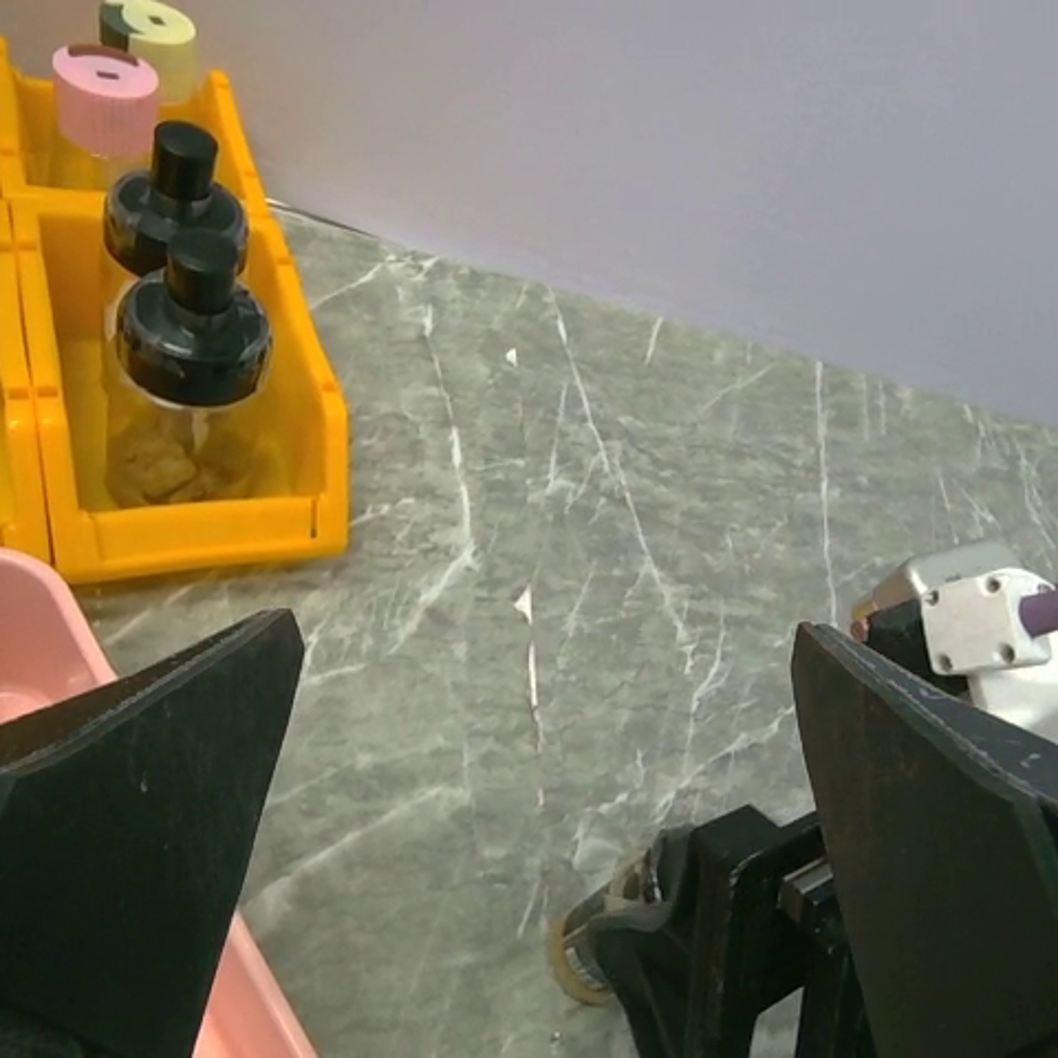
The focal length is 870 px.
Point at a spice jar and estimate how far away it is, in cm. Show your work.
Pixel: (192, 331)
Edges: (116, 363), (261, 380)
Apparent span = sqrt((261 - 116)^2 + (380 - 363)^2) = 146 px
True span: about 5.5 cm
Depth = focal length * true span / apparent span = 870 * 5.5 / 146 = 32.8 cm
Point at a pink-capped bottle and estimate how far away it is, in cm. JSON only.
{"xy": [104, 87], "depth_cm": 41.3}
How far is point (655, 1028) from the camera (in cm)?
25.4
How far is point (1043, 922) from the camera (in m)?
0.068
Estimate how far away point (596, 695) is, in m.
0.443
